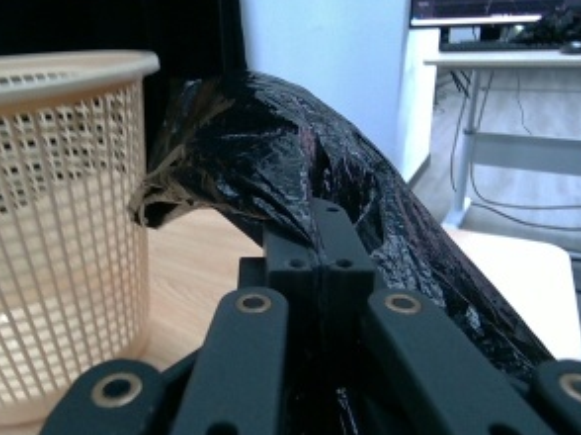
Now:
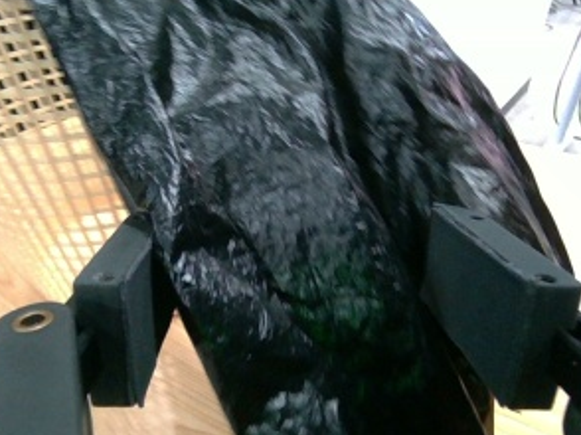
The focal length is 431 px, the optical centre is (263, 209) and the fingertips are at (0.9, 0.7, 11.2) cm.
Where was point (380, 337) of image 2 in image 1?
[146, 390]
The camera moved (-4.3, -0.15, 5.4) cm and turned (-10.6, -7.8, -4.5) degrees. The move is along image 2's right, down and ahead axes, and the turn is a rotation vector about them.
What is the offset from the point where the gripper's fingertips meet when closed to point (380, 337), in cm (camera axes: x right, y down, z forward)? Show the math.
Match in image 1: (146, 390)
Lens distortion: small
Without the rotation = (146, 390) rotated by (10.6, 7.8, 4.5) degrees = (202, 292)
Disparity in x = 202 - 380 = -178 px
Pixels from centre = 202 - 263 = -61 px
Depth = (focal length * move right - pixels from centre * move ahead) / disparity = (431 * (-4.3) - (-61) * 5.4) / (-178) = (-1853.3 - (-329.4)) / (-178) = -1523.9 / (-178) = 8.6 cm
Right of the camera = (x - centre x) * depth / focal length = (380 - 263) * 8.6 / 431 = 2.3 cm
Down from the camera = (y - centre y) * depth / focal length = (337 - 209) * 8.6 / 431 = 2.6 cm
From the fingertips = (right, down, depth) - fingertips = (2.3, 2.6, 8.6) - (0.9, 0.7, 11.2) = (1.4, 1.9, -2.6) cm
Would the fingertips close on that exact spot? maybe
